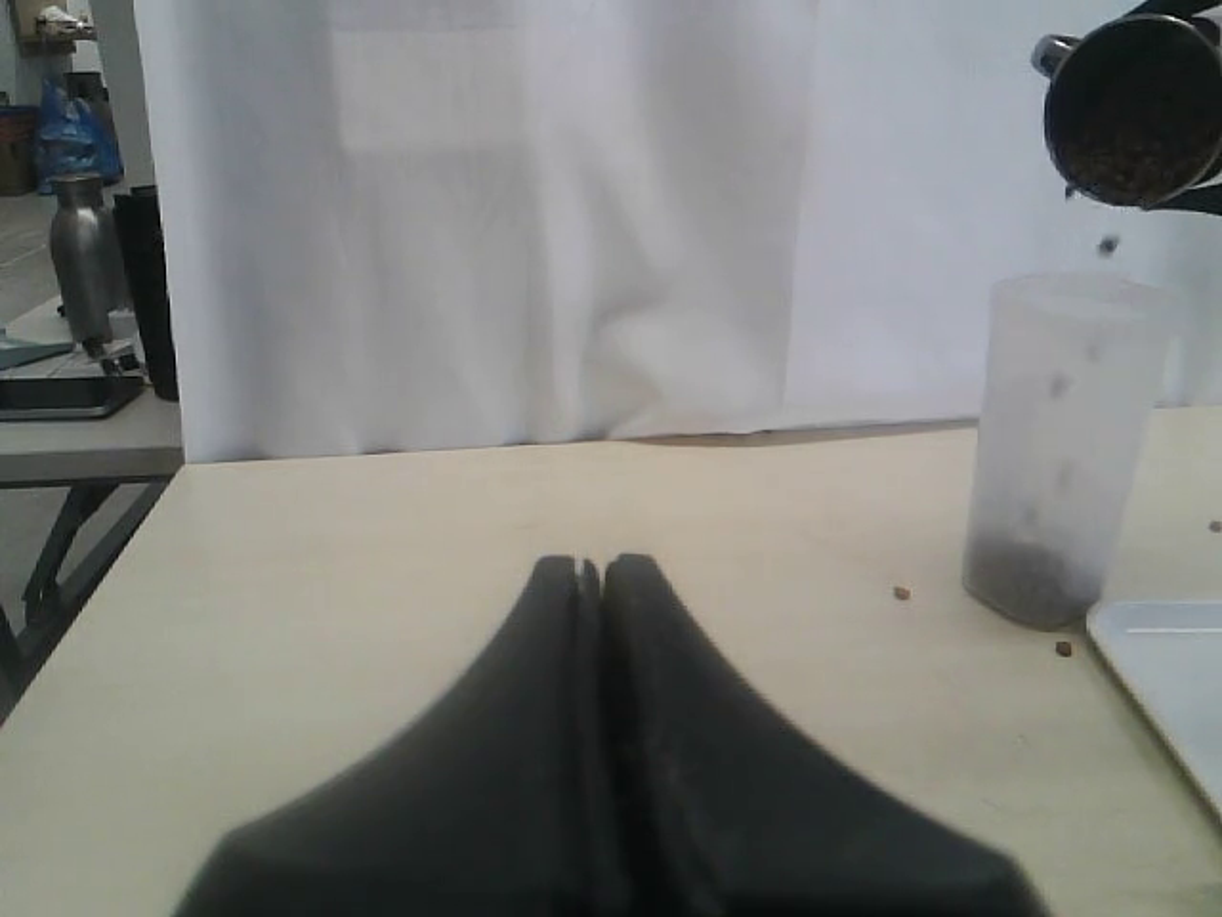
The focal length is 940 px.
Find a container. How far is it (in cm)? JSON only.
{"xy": [1079, 342], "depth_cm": 44.4}
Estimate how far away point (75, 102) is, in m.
6.149
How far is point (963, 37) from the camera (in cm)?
62.5
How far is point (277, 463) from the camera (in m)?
0.715
